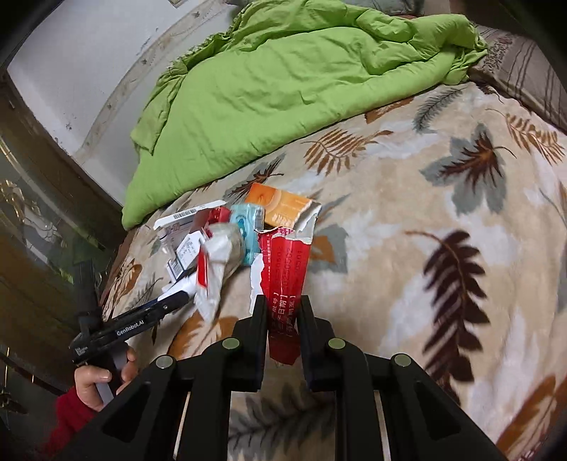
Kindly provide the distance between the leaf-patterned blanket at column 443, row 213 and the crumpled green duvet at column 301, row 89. about 41.9 centimeters
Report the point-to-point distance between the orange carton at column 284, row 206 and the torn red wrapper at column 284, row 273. about 16.0 centimeters
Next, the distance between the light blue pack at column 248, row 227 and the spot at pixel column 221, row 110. about 40.6 centimeters
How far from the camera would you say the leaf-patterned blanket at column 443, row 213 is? about 16.4 centimeters
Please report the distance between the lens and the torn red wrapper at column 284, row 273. about 11.4 centimeters
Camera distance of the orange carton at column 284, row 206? about 26.1 centimeters
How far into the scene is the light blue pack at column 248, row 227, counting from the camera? about 25.9 centimeters
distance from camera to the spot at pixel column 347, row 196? about 24.8 centimeters
